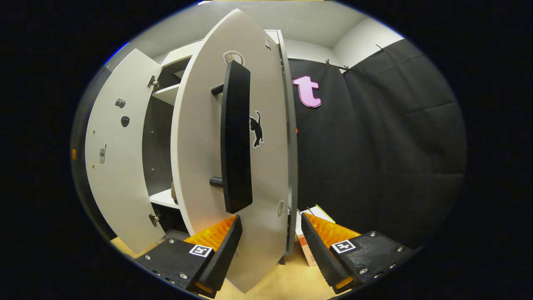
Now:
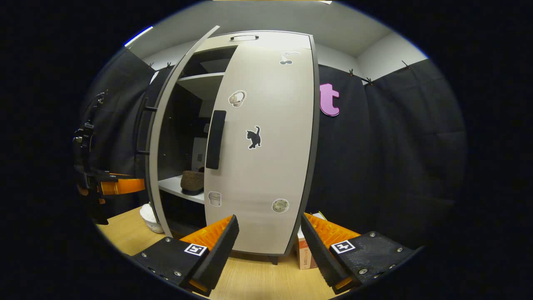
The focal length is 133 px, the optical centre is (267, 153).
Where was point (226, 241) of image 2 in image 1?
on the gripper
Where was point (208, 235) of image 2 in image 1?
on the gripper
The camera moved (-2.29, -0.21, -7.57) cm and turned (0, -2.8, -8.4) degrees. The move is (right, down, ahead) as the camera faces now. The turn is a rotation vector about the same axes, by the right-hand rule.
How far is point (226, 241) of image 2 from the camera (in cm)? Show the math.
Same point in image 1: it moves with the camera, so can't triangulate
Depth: about 9.2 cm
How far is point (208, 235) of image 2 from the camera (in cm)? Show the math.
Same point in image 1: it moves with the camera, so can't triangulate
Depth: about 8.9 cm
